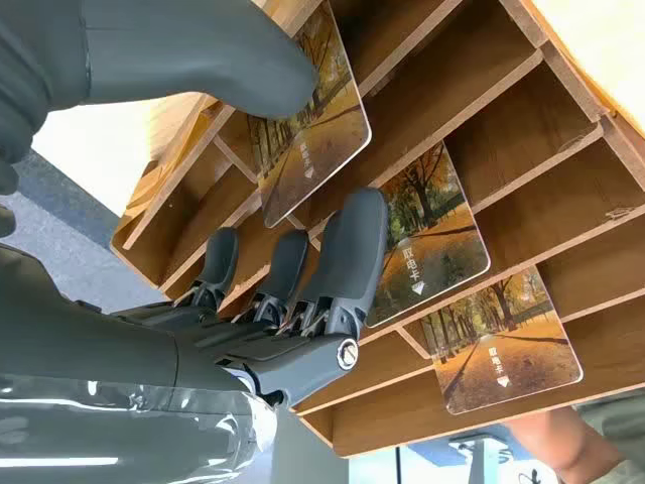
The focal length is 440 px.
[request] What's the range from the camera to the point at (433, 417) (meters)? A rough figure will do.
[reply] I'd estimate 0.20 m.
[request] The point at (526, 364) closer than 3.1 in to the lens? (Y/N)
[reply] N
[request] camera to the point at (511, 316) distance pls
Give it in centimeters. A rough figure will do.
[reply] That's 17 cm.
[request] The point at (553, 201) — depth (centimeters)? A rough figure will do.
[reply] Roughly 16 cm.
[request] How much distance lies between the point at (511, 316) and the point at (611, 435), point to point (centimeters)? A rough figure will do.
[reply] Somewhere around 72 cm.
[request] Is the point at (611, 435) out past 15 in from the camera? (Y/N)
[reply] Y
